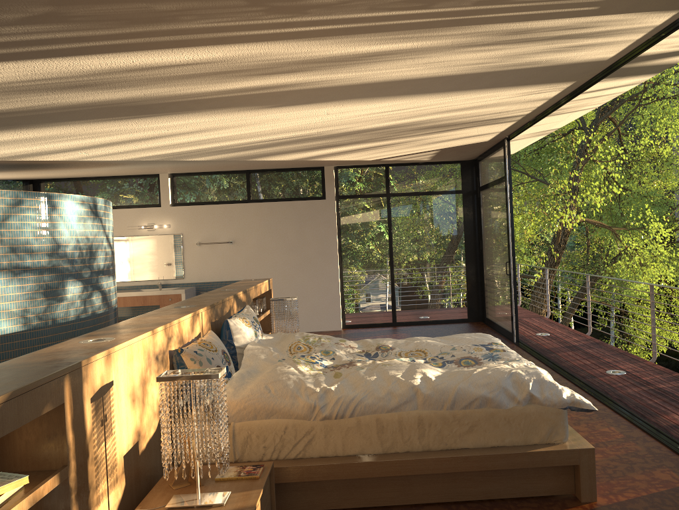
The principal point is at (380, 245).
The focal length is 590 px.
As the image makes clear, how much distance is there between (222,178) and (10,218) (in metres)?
5.57

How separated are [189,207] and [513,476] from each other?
275 inches

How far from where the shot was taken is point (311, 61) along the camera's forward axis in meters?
2.65

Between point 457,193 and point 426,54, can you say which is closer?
point 426,54

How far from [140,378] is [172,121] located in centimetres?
139

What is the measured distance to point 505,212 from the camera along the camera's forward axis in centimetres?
727

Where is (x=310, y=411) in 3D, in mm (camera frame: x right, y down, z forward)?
(-352, 830, 2949)

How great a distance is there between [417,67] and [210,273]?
644 centimetres

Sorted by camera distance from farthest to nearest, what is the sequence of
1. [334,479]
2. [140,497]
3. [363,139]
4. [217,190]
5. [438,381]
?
[217,190] > [363,139] > [438,381] > [334,479] > [140,497]

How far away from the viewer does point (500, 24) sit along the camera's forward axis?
2.68 meters

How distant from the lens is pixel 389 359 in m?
3.60

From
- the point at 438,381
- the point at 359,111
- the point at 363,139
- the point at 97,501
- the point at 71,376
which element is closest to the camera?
the point at 71,376

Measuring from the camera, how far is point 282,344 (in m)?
3.98

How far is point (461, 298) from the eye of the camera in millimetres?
9019

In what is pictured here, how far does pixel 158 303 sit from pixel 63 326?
473 cm

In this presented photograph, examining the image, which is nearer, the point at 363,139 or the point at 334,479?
the point at 334,479

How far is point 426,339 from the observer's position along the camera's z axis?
425cm

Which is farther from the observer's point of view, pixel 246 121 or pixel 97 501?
pixel 246 121

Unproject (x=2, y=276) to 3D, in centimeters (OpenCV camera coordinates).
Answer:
(-213, 17, 330)

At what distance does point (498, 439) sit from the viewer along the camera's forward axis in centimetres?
297

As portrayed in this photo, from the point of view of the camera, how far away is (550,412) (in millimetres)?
2979

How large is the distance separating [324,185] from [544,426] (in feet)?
21.1

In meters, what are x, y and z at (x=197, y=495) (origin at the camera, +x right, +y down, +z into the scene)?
(-0.73, 0.98, 2.32)
